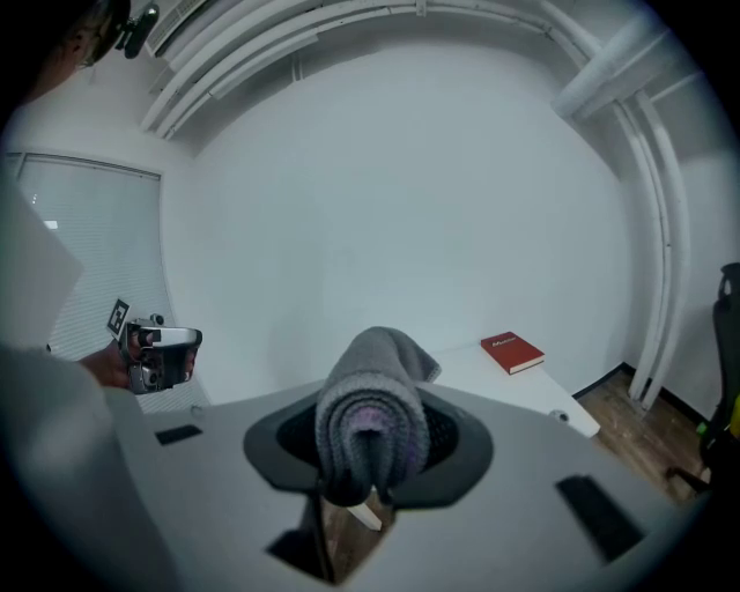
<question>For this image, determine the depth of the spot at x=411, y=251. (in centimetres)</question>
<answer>Roughly 76.4cm.</answer>
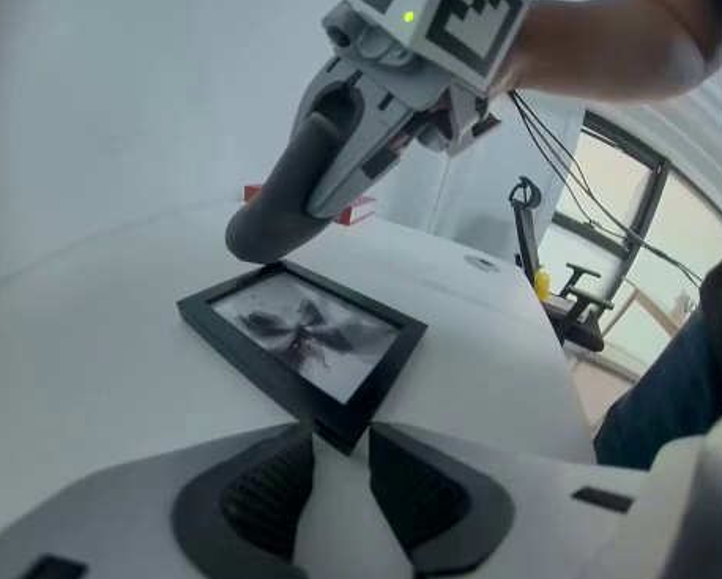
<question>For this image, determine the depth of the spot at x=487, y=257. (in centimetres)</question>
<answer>Roughly 44.9cm.</answer>
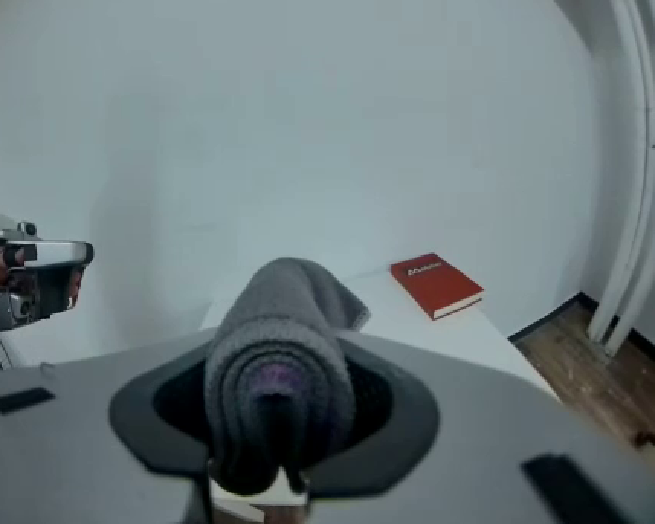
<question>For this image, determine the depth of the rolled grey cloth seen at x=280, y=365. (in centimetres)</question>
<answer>Roughly 6.4cm.</answer>
